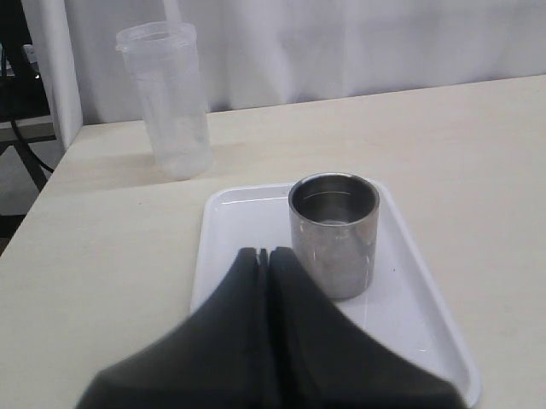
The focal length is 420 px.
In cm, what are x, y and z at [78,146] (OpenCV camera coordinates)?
(-27.7, -5.5, 60.9)

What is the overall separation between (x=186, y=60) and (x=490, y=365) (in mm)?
379

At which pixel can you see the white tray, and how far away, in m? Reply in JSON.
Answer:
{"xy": [231, 231], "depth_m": 0.419}

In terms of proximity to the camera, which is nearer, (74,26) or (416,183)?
(416,183)

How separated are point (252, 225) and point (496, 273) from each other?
8.65 inches

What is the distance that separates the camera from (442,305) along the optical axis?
31.4 centimetres

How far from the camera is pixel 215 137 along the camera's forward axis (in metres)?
0.602

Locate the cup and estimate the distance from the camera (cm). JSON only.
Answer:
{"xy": [333, 234], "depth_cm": 30.4}

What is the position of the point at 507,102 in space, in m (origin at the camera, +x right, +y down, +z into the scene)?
(0.345, -0.121, 0.620)

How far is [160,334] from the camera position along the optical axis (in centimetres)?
32.3

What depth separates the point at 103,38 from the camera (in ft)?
1.959

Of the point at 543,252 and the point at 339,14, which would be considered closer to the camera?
the point at 543,252

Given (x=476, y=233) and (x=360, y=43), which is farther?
(x=360, y=43)

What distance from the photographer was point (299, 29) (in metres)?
0.624

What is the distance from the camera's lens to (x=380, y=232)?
40.0cm

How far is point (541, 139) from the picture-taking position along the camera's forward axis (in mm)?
525

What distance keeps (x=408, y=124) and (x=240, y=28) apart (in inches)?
10.87

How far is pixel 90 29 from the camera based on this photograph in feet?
1.932

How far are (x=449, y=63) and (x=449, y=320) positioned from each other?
49.8 centimetres
